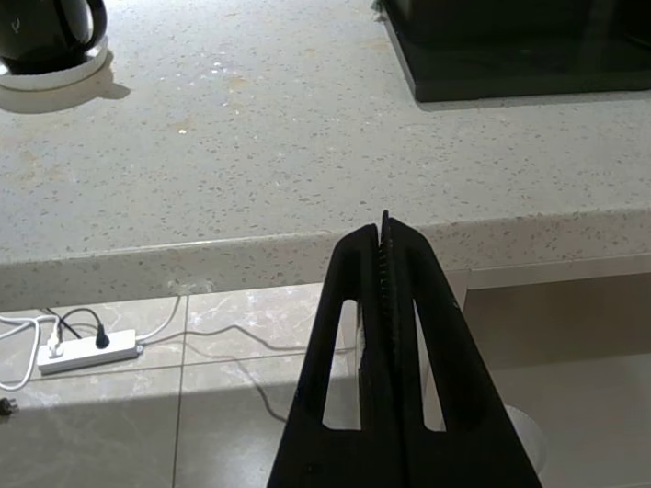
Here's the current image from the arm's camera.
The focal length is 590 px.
Q: the depth at pixel (251, 380)? No need to be exact.
A: 50 inches
Q: Between pixel (119, 373) and pixel (141, 214), which is further from where the shot was taken?
A: Pixel (119, 373)
Q: Depth estimate for pixel (9, 4), please. No need to be exact.
A: 17 inches
Q: Give me the depth of pixel (162, 51). No need to be exact.
A: 19 inches
Q: What's the depth to pixel (397, 23)? No need to be exact.
A: 19 inches
